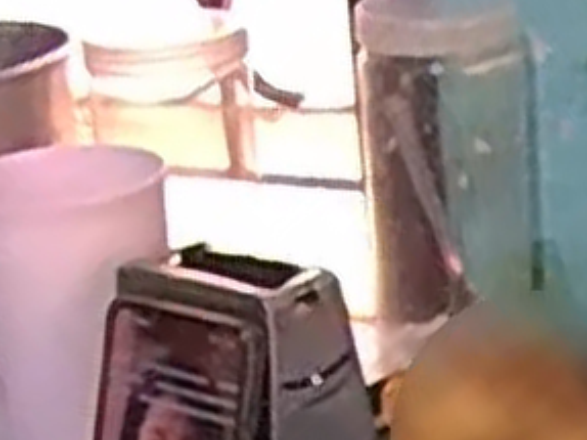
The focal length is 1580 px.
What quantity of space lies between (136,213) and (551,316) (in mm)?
337

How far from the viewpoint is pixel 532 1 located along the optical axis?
0.851m

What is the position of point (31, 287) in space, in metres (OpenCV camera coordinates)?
(-0.107, 0.028, 0.668)

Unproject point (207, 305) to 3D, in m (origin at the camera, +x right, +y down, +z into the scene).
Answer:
(-0.033, 0.034, 0.622)

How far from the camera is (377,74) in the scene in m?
0.855

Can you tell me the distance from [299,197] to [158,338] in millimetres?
352

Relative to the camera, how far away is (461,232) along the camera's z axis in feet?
2.934

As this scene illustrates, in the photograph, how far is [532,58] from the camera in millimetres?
847

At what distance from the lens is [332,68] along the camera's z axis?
41.45 inches

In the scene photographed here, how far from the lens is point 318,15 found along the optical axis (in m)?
1.024

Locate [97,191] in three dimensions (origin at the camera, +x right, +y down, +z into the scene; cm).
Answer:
(-8.2, -1.2, 68.1)

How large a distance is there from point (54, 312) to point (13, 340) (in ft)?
0.070

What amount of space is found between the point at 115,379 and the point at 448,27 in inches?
11.51

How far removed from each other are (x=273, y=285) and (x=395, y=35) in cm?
24.3

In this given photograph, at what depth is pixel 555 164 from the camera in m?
0.878

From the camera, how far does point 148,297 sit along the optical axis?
64.4 cm

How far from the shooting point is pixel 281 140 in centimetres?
107.0

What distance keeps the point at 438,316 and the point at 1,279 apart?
0.332m
